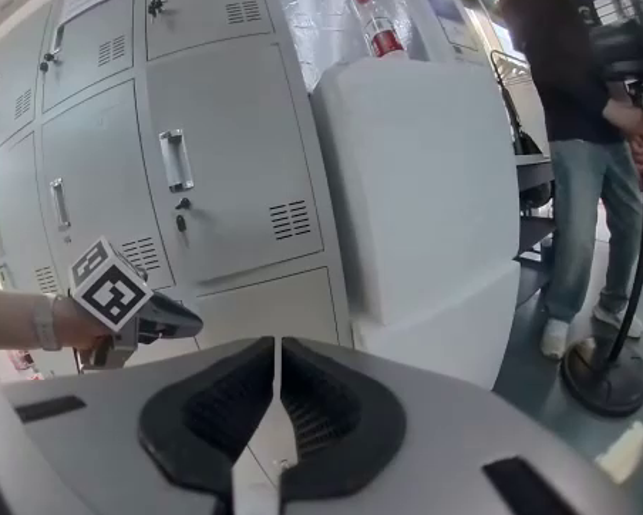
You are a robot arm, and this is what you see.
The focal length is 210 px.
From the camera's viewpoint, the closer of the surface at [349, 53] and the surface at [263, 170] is the surface at [263, 170].
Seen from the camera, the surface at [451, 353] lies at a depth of 50cm.
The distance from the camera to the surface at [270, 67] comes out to 30cm.
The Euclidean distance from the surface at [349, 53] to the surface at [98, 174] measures 64cm.
